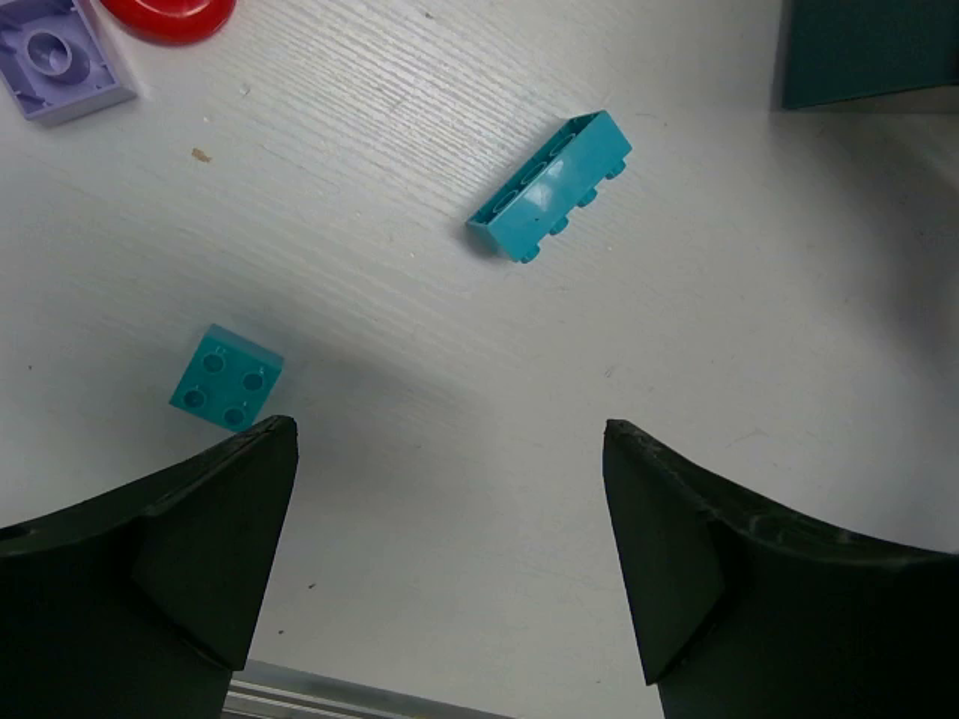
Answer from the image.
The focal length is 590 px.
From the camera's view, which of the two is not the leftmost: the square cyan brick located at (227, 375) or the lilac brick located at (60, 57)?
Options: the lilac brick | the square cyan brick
the square cyan brick
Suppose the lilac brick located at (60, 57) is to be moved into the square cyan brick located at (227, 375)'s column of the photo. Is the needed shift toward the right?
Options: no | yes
yes
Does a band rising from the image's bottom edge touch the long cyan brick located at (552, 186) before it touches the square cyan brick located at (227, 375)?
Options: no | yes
no
